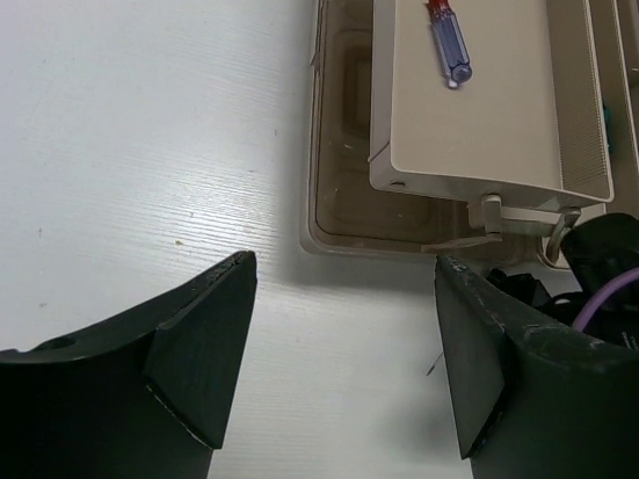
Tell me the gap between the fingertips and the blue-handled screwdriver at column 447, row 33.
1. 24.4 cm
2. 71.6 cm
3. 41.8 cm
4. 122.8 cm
1
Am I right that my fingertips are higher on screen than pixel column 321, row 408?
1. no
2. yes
2
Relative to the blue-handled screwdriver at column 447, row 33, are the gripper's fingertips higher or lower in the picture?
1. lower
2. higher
1
